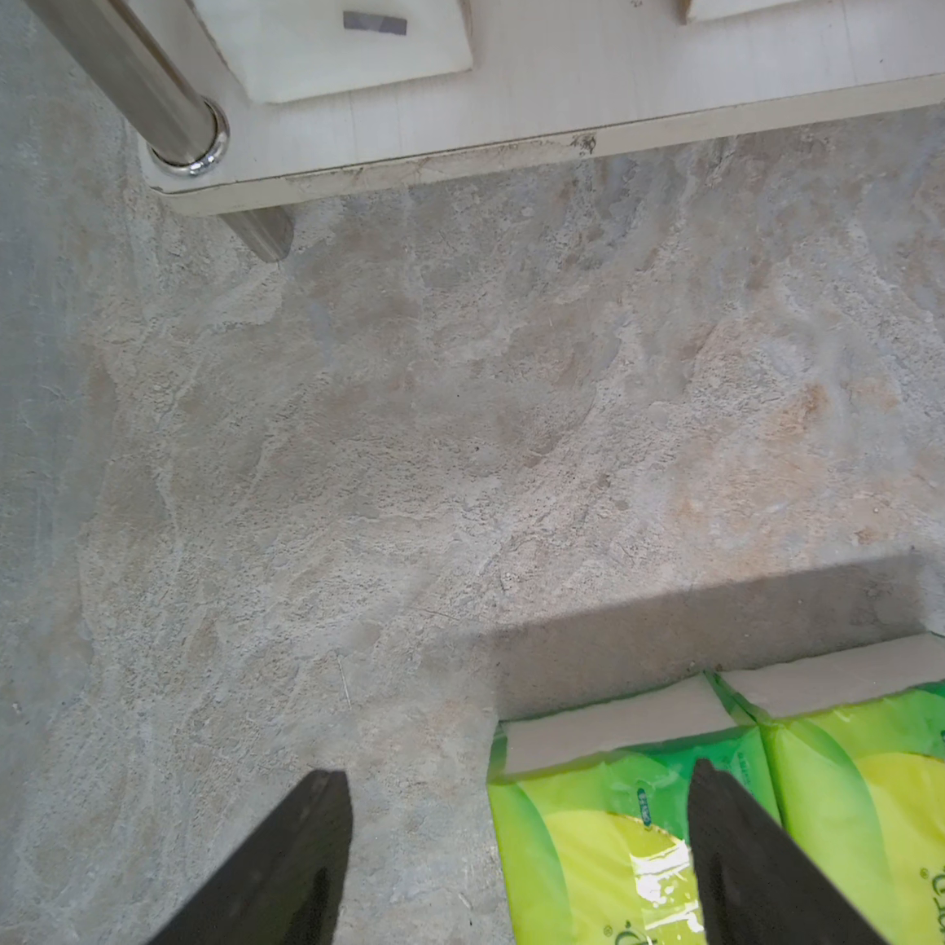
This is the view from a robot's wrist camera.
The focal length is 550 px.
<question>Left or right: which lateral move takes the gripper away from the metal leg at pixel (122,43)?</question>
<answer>right</answer>
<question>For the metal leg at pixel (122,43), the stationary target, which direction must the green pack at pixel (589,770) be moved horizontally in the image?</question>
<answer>left</answer>
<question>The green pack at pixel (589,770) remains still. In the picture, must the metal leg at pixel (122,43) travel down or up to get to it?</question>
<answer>down</answer>
